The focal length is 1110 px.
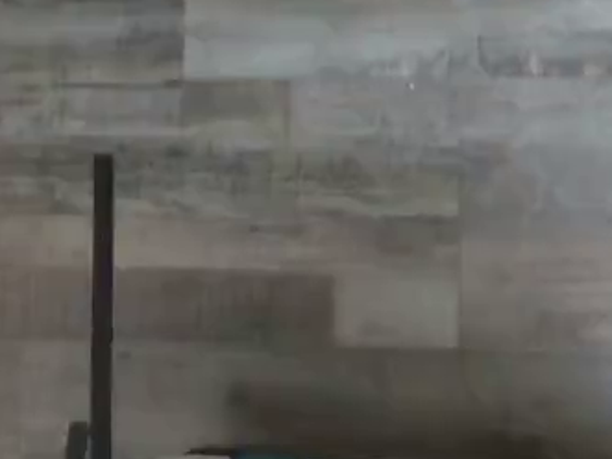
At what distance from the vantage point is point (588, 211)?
956 millimetres

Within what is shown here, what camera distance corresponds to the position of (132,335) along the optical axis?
0.986 meters

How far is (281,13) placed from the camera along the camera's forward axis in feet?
3.256

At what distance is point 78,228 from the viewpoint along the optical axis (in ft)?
3.267

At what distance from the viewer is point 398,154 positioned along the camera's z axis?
973 millimetres

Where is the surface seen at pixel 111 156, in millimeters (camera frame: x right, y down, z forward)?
(-175, -66, 997)

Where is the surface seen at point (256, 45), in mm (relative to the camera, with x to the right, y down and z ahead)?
(-45, -165, 992)

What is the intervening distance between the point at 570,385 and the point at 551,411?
0.087 feet

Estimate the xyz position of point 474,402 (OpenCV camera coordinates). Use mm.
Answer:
(141, 145, 954)

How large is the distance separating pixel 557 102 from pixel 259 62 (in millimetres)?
262

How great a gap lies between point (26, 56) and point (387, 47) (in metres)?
0.330

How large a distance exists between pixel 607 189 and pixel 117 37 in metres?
0.452

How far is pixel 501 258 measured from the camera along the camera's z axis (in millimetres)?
959

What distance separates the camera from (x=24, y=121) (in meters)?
1.006

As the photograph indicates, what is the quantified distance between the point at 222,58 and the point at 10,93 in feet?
0.654

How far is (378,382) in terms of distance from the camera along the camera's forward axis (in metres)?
0.963

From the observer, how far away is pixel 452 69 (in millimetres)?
974

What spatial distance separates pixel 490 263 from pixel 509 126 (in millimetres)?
119
